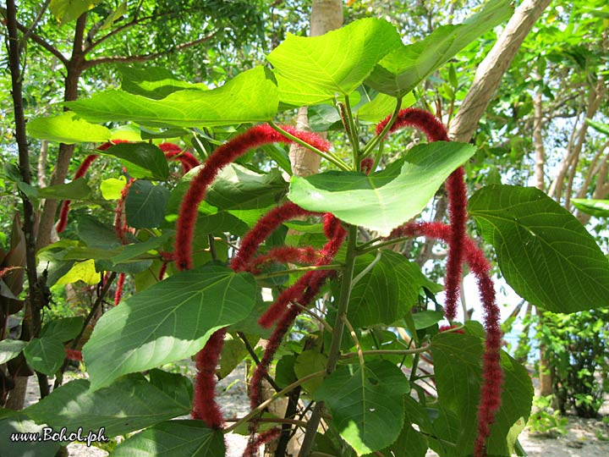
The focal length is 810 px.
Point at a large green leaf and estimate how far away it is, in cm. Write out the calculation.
Location: (189, 104)
Opposite edges: (69, 107), (277, 96)
Apparent size = √((277 − 69)² + (107 − 96)²) = 208 px
True size ≈ 21.4 cm
Distance from the camera = focal length × true size ÷ apparent size = 810 × 21.4 ÷ 208 = 83.3 cm
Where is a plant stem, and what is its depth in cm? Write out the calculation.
Location: (336, 337)
Opposite edges: (307, 455), (356, 227)
Apparent size = √((356 − 307)² + (455 − 227)²) = 233 px
True size ≈ 27.8 cm
Distance from the camera = focal length × true size ÷ apparent size = 810 × 27.8 ÷ 233 = 96.6 cm
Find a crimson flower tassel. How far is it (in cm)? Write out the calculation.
Location: (491, 324)
Opposite edges: (448, 226), (485, 454)
Apparent size = √((485 − 448)² + (454 − 226)²) = 231 px
True size ≈ 24.4 cm
Distance from the camera = focal length × true size ÷ apparent size = 810 × 24.4 ÷ 231 = 85.6 cm
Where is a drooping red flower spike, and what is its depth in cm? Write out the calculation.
Location: (452, 193)
Opposite edges: (420, 110), (454, 316)
Apparent size = √((454 − 420)² + (316 − 110)²) = 209 px
True size ≈ 21.2 cm
Distance from the camera = focal length × true size ÷ apparent size = 810 × 21.2 ÷ 209 = 82.2 cm
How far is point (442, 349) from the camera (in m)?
1.028
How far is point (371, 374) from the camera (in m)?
0.915
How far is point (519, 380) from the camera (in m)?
1.019
